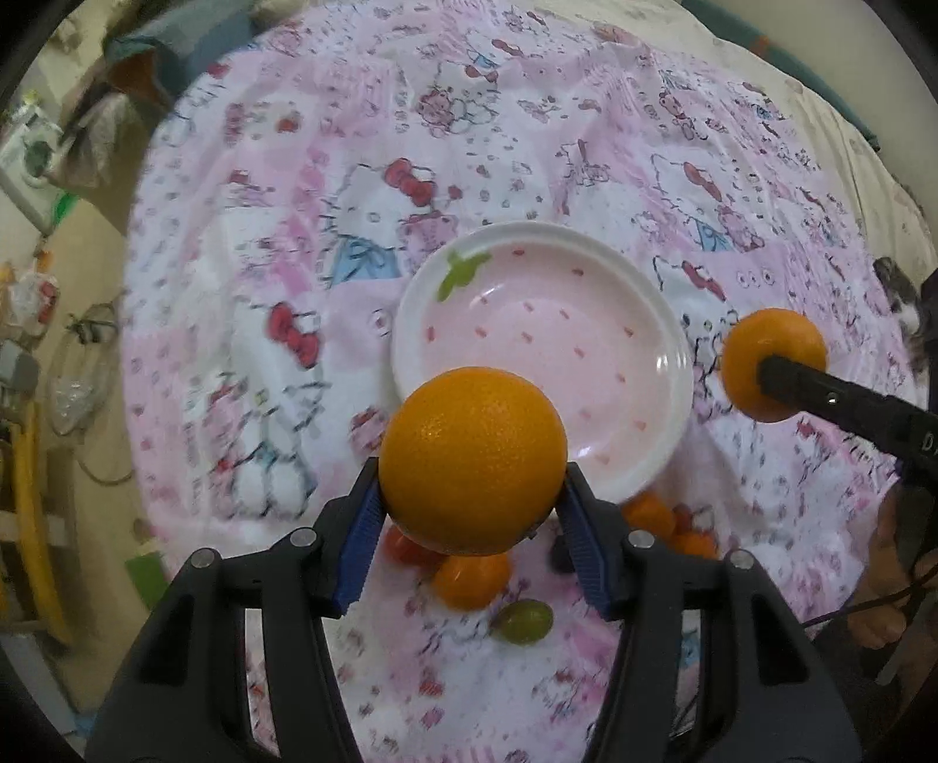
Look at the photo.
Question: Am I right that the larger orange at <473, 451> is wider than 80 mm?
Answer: no

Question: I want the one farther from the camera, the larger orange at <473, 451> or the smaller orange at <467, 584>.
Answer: Between the larger orange at <473, 451> and the smaller orange at <467, 584>, the object deeper in the scene is the smaller orange.

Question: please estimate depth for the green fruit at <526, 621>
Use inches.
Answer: The range from the camera to the green fruit at <526, 621> is 6.5 in.

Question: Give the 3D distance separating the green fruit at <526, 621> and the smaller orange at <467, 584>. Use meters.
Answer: The distance separating the green fruit at <526, 621> and the smaller orange at <467, 584> is roughly 0.045 m.

